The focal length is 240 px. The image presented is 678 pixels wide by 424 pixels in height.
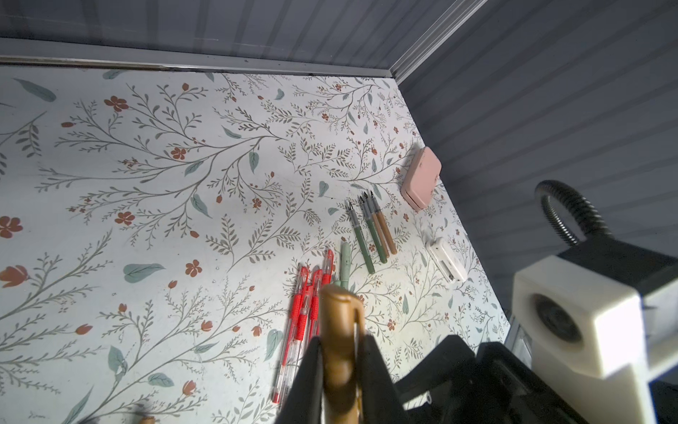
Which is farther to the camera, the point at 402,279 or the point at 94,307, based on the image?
the point at 402,279

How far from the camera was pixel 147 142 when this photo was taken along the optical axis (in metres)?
0.28

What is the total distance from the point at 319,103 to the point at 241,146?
188mm

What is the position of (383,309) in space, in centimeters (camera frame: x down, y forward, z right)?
(15.5, 41.0, 7.5)

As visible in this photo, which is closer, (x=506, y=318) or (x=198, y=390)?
(x=198, y=390)

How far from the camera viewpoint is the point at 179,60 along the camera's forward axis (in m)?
0.33

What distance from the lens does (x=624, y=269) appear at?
2.89 inches

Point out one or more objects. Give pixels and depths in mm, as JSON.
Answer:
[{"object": "pink case", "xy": [422, 177], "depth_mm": 540}, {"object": "red pens", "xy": [304, 316], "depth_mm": 317}]

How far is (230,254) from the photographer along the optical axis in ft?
0.97

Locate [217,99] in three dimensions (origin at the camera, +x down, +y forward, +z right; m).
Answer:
(-0.149, 0.341, -0.173)

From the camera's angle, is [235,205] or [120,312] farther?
[235,205]

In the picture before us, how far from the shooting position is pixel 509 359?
0.454ft

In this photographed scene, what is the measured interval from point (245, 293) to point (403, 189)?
0.37m

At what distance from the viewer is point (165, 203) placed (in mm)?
271

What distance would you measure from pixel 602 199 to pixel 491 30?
409 mm

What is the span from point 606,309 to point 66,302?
34.4 centimetres

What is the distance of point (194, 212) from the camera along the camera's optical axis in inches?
11.21

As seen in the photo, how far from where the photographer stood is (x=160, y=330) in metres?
0.24
